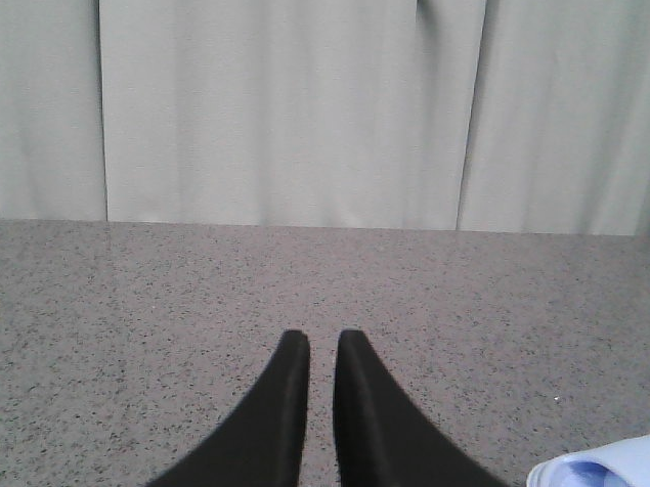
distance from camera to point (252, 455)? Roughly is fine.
68 millimeters.
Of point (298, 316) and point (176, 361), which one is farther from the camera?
Point (298, 316).
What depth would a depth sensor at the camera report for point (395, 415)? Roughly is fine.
80 millimeters.
